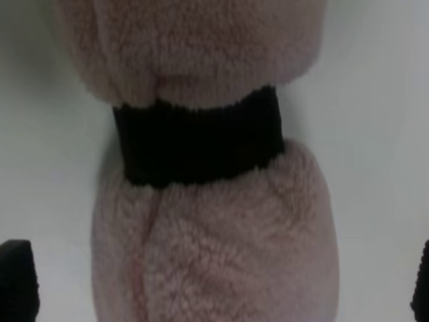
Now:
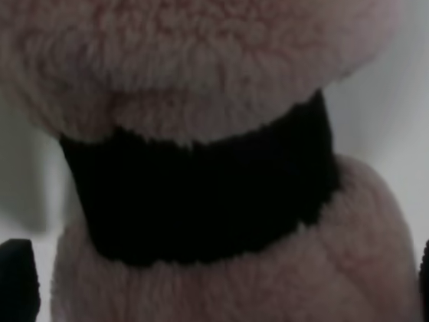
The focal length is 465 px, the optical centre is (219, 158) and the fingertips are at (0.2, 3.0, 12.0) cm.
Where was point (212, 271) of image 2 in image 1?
[203, 187]
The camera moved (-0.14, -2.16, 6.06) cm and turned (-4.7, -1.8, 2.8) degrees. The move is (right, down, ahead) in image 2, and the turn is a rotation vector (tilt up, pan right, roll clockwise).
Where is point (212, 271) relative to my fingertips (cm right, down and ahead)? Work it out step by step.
Match in image 1: (203, 187)
Lens distortion: small
With the camera's turn undone = (203, 187) rotated by (4.7, 1.8, -2.8) degrees = (218, 149)
Disparity in y = 149 - 271 = -122 px
Pixels from centre = 149 - 158 = -9 px
Depth = (focal length * move down - pixels from centre * move ahead) / disparity = (465 * (-2.16) - (-9) * 6.06) / (-122) = (-1004.4 - (-54.54)) / (-122) = -949.86 / (-122) = 7.8 cm
Right of the camera = (x - centre x) * depth / focal length = (212 - 219) * 7.8 / 465 = -0.1 cm
Down from the camera = (y - centre y) * depth / focal length = (271 - 158) * 7.8 / 465 = 1.9 cm
From the fingertips = (right, down, depth) - fingertips = (-0.1, 1.9, 7.8) - (0.2, 3.0, 12.0) = (-0.3, -1.1, -4.2) cm
Would closing now pinch that exact spot? no
